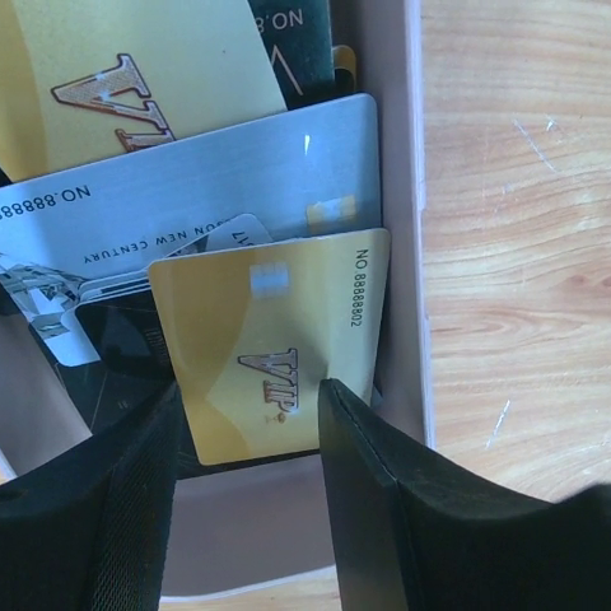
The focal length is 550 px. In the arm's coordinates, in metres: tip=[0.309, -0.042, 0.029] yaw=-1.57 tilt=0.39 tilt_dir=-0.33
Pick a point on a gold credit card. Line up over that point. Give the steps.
Gold credit card: at (267, 308)
Where the gripper would land: (250, 379)
Offset right in the picture ~ 0.003 m
Offset up in the picture ~ 0.026 m
Picture right, in the arm's axes = (cos(yaw), sin(yaw)) = (cos(-1.57), sin(-1.57)) = (0.001, -1.000)
Picture up, in the arm's axes = (-sin(yaw), cos(yaw)) = (1.000, 0.001)
Move = offset right * picture right + offset up * picture up = 0.003 * (0.001, -1.000) + 0.026 * (1.000, 0.001) = (0.026, -0.003) m
New position = tip + move = (0.309, -0.042) + (0.026, -0.003) = (0.335, -0.045) m
Distance to move = sqrt(0.026**2 + (-0.003)**2) = 0.026 m
Lined up already (within 0.02 m)? 0.026 >= 0.02, so no
